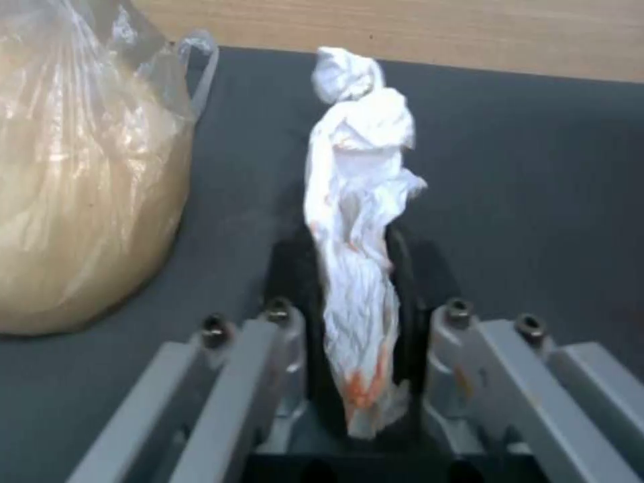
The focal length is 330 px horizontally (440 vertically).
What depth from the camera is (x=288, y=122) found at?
0.525ft

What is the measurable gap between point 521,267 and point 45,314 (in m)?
0.16

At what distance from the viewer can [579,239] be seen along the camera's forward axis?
14.0 centimetres

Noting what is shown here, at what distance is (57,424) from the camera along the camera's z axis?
0.08 metres

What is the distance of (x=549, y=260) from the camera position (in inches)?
5.20

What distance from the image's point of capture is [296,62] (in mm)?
190

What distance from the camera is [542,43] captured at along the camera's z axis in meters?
0.24

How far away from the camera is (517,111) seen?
188 millimetres

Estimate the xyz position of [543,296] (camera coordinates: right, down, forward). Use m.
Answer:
(0.084, 0.016, 0.123)

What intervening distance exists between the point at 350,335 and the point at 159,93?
0.250ft

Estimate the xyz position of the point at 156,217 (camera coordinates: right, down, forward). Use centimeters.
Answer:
(-5.0, -0.5, 9.8)

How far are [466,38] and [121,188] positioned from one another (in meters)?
0.24

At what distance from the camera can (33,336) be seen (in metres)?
0.10

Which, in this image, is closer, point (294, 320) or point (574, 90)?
point (294, 320)

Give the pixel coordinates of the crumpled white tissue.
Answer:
(355, 195)

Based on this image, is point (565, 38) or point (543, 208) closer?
point (543, 208)

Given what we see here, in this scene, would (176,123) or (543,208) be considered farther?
(543,208)
